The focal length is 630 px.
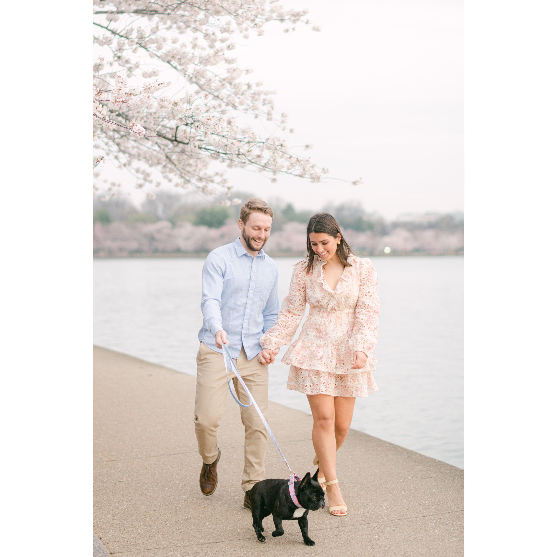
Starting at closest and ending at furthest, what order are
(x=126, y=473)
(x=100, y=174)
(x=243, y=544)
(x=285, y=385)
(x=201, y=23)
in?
(x=243, y=544), (x=126, y=473), (x=201, y=23), (x=100, y=174), (x=285, y=385)

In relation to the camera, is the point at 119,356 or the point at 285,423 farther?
the point at 119,356

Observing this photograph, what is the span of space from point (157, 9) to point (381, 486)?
4660mm

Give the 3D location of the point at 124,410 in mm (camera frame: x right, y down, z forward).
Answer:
(-1723, 1479, 7109)

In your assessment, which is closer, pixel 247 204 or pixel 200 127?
pixel 247 204

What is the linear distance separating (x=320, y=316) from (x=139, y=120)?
9.16 feet

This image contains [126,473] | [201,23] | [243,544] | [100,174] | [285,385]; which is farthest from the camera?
[285,385]

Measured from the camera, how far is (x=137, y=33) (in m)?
6.20

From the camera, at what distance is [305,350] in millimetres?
4078

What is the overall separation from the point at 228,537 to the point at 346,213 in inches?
2166

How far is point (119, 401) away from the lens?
7602 millimetres

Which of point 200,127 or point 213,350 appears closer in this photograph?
point 213,350

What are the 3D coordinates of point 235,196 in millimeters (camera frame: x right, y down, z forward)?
(-534, -1027, 7934)

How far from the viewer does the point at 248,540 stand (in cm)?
362

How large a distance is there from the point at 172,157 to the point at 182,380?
130 inches

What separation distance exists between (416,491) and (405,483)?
6.9 inches

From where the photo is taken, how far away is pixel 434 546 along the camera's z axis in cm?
349

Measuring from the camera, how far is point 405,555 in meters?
3.38

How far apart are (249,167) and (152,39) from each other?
159 centimetres

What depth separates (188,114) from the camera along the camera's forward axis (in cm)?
553

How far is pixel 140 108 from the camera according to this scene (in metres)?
4.96

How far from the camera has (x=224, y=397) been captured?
4.16 metres

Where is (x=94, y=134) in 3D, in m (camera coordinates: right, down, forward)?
(-1.53, -1.20, 5.28)
